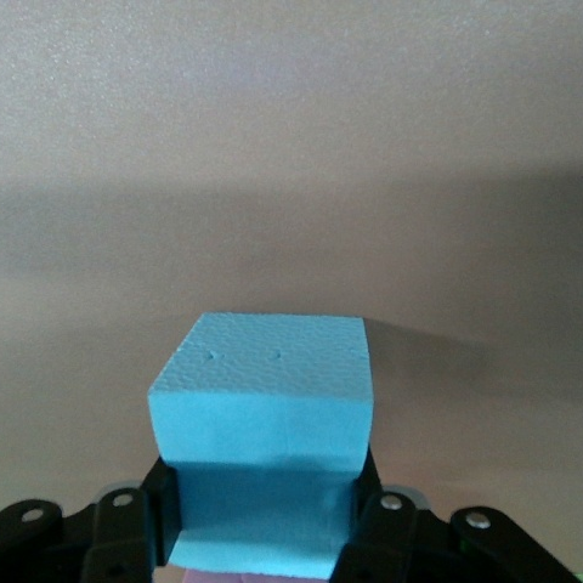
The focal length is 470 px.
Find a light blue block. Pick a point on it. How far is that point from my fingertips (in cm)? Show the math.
Where the fingertips would meet: pixel (269, 474), depth ≈ 16.4 cm
Light blue block: pixel (261, 401), depth ≈ 11.9 cm
Forward = object depth - fingertip depth = 11.9 - 16.4 = -4.5 cm
Right of the fingertips ≈ 0.1 cm
Down from the fingertips ≈ -3.6 cm
Distance = sqrt(forward^2 + right^2 + down^2) = sqrt((-4.5)^2 + 0.1^2 + (-3.6)^2) = 5.8 cm
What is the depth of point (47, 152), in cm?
15.9
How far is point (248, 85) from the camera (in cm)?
14.6
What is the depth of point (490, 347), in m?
0.17
